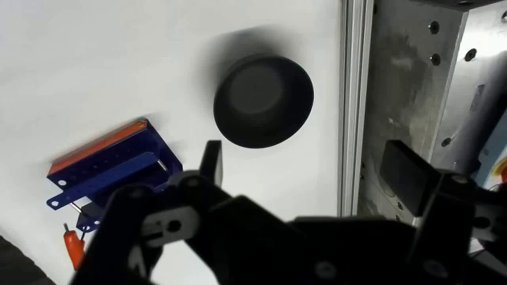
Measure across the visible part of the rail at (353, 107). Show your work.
True size ≈ 4.7 cm
Opposite edges: (339, 107), (365, 108)
Size in the image = √((365 − 339)² + (108 − 107)²) = 26 px
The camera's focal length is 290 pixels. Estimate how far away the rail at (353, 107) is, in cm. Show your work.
Depth = focal length × true size ÷ size in the image = 290 × 4.7 ÷ 26 = 52.4 cm
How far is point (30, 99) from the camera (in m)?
0.429
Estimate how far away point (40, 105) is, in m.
0.436
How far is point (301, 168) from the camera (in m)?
0.627
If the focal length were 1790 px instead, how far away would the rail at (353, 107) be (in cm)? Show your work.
Depth = focal length × true size ÷ size in the image = 1790 × 4.7 ÷ 26 = 323.6 cm
